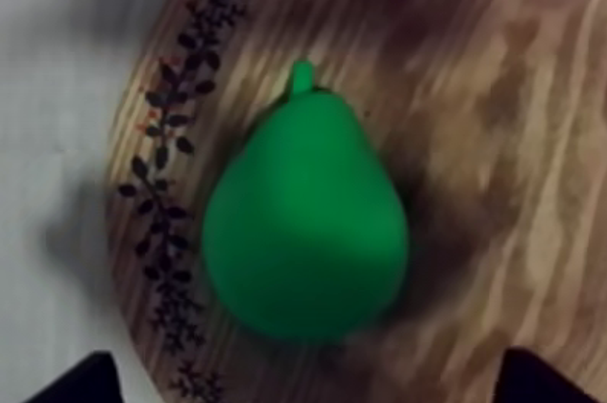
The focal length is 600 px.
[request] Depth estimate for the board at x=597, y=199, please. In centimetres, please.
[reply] around 21.4 cm
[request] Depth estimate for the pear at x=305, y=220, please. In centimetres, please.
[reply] around 16.7 cm
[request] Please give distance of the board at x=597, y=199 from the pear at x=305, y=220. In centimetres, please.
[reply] around 12.0 cm
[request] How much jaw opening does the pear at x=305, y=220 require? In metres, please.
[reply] around 0.064 m
